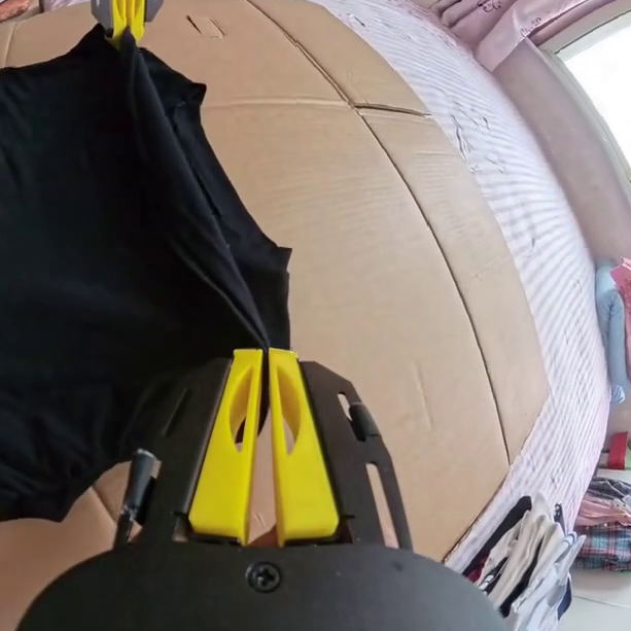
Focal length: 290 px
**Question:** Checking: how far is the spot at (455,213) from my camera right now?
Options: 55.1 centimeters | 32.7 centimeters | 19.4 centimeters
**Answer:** 55.1 centimeters

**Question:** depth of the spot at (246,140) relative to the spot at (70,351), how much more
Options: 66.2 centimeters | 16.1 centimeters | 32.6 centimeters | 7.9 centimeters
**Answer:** 16.1 centimeters

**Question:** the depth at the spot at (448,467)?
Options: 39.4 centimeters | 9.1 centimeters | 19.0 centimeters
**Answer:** 39.4 centimeters

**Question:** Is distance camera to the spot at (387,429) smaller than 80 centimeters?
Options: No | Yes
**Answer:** Yes

